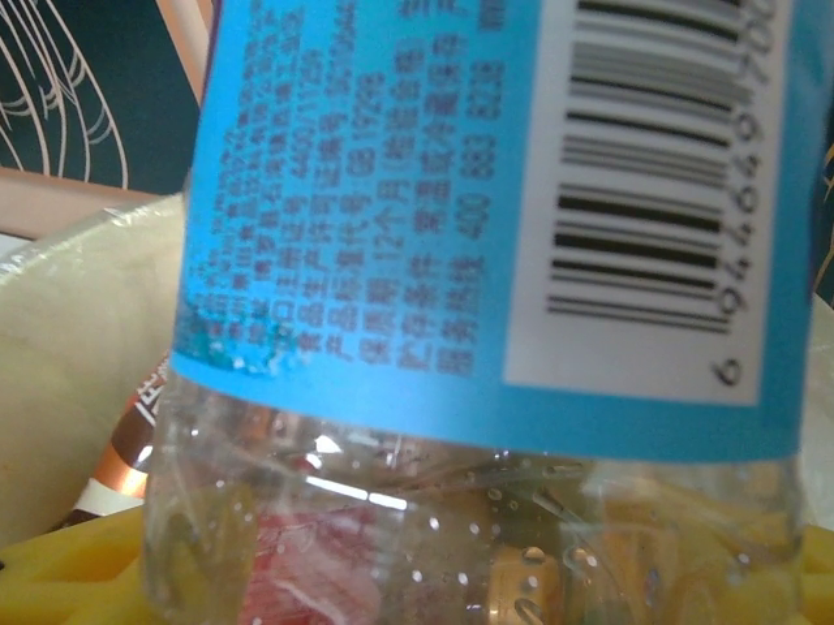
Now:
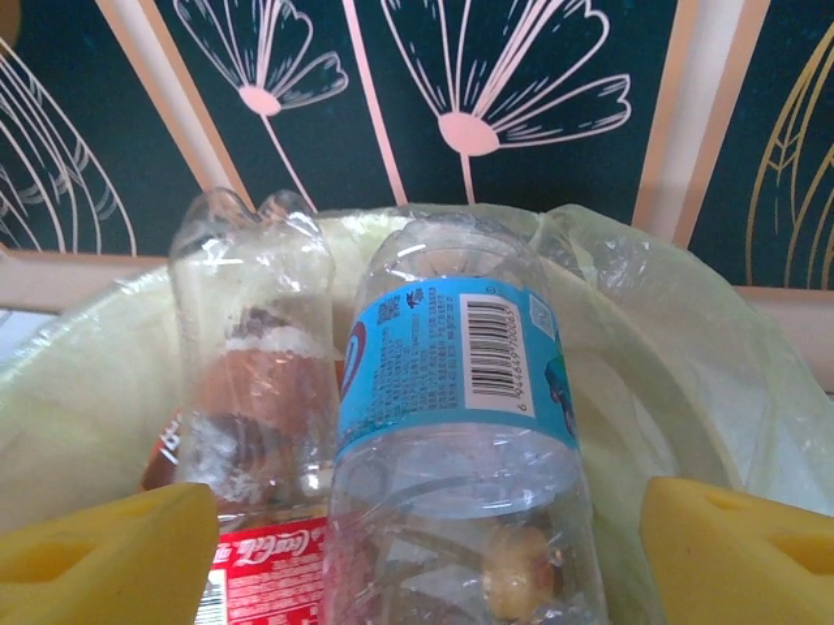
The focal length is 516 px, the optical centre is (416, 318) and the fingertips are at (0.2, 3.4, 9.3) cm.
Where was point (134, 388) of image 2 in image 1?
[115, 334]
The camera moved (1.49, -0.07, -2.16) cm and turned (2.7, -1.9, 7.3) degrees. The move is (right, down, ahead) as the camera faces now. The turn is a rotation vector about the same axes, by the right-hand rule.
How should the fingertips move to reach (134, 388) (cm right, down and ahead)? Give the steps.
Match in image 1: (115, 334)
Lens distortion: small
With the camera's turn undone = (115, 334) rotated by (-2.7, 1.9, -7.3) degrees = (142, 394)
Shift in x = 142 - 134 = 8 px, too small to triangulate
Depth by eye ~ 22.3 cm
Right of the camera = (x - centre x) * depth / focal length = (134 - 416) * 22.3 / 516 = -12.2 cm
Down from the camera = (y - centre y) * depth / focal length = (388 - 318) * 22.3 / 516 = 3.0 cm
From the fingertips = (right, down, depth) - fingertips = (-12.2, 3.0, 22.3) - (0.2, 3.4, 9.3) = (-12.4, -0.4, 13.0) cm
If I closed now, would that point be between the fingertips? no
